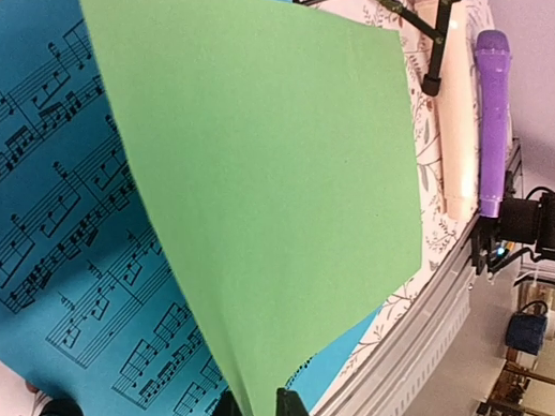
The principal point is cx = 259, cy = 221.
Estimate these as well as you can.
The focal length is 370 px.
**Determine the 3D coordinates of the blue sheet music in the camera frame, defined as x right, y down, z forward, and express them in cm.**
(-8.7, -0.2, 11.8)

